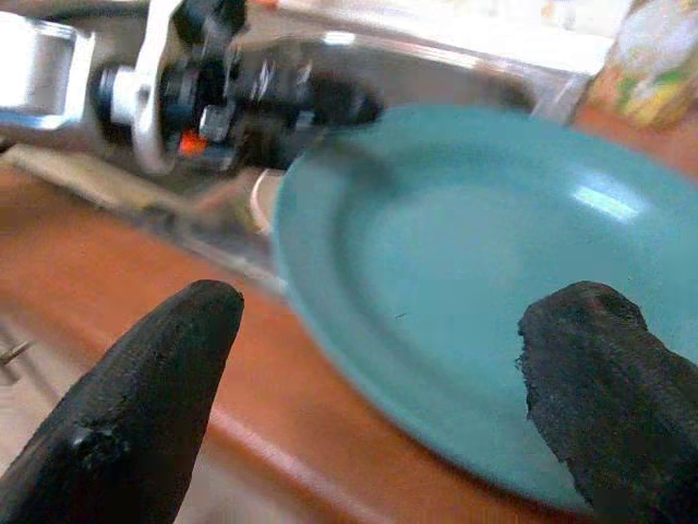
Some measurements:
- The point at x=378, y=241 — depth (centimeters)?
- 20.6 centimeters.
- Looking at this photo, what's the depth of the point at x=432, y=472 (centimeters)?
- 14.5 centimeters.
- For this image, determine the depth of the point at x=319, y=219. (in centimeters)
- 18.9 centimeters.
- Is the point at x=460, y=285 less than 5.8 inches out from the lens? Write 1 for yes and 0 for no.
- 0
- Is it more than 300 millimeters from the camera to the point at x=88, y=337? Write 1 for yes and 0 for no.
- 0
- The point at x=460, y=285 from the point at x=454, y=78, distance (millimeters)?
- 371 millimeters.
